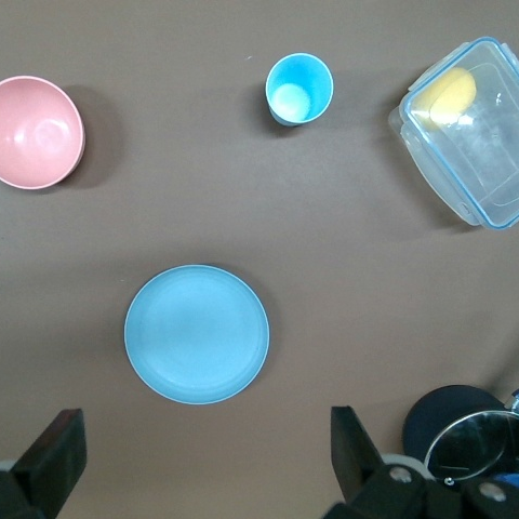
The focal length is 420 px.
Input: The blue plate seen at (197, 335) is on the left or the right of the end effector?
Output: Going by the photo, left.
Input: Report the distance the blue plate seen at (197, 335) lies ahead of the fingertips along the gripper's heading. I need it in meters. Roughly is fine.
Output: 0.42 m forward.
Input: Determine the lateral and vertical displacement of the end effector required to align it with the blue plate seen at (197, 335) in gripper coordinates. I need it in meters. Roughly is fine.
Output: It's 0.04 m left and 0.10 m down in the gripper's frame.
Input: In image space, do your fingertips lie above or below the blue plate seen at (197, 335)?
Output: In the picture, the fingertips are below the blue plate seen at (197, 335).
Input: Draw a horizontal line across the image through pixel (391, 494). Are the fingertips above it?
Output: Yes.
